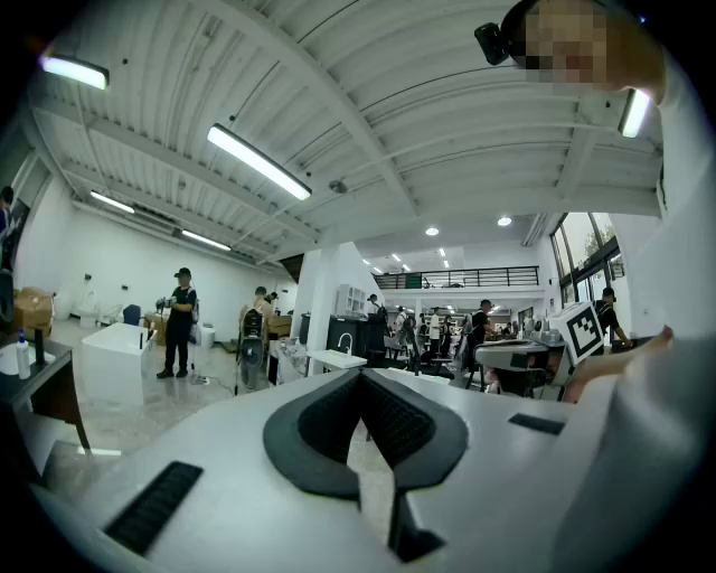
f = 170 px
A string stretched from the spot at pixel column 320, row 172 to the spot at pixel column 427, row 203 would measure 4.8ft.
Seen from the camera, the spot at pixel column 434, row 157 lies at a depth of 4.6ft.
Straight-line distance, the spot at pixel column 214, row 290 to the spot at pixel column 434, row 157: 19.7ft.
Relative to the camera, the spot at pixel column 327, row 289 sits at a depth of 9.3ft.
Of the two, the spot at pixel column 427, row 203 and the spot at pixel column 214, row 290, the farther is the spot at pixel column 214, row 290.
As for the spot at pixel column 245, row 203 and the spot at pixel column 320, row 172, the farther away is the spot at pixel column 245, row 203.
As the crow flies, the spot at pixel column 269, row 271 to the spot at pixel column 245, row 203 is 11.9ft.
The camera is separated from the spot at pixel column 269, row 271 by 17.6ft.
